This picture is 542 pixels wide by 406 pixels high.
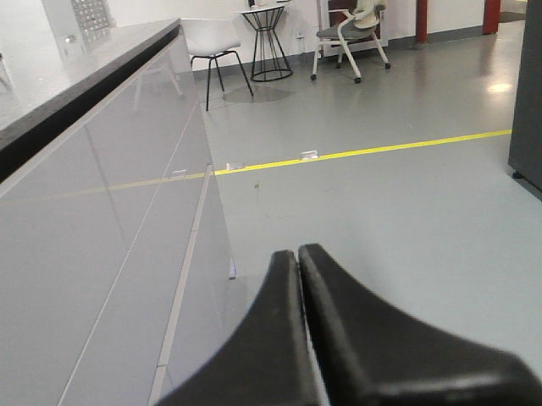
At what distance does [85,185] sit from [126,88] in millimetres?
237

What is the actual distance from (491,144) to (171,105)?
1.87 metres

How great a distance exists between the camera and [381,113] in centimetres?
283.3

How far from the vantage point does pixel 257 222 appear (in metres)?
1.84

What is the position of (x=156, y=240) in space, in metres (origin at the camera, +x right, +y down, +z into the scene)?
(-0.175, 0.093, 0.689)

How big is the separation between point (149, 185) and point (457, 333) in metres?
0.96

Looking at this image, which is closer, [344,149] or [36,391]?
[36,391]

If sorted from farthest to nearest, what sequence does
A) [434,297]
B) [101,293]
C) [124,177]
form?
1. [434,297]
2. [124,177]
3. [101,293]

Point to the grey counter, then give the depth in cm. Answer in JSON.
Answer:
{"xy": [102, 212], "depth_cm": 52.3}

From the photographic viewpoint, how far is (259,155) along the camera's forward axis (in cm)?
252.9

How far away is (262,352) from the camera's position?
0.06 meters

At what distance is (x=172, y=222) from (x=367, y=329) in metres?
0.76

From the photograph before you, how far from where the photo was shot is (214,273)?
1.13 metres

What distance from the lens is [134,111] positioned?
0.69m

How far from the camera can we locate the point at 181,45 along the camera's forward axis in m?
1.10

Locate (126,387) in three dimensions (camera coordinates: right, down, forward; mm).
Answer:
(-166, 249, 512)

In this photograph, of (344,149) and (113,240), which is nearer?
(113,240)

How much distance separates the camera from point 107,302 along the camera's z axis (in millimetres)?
496
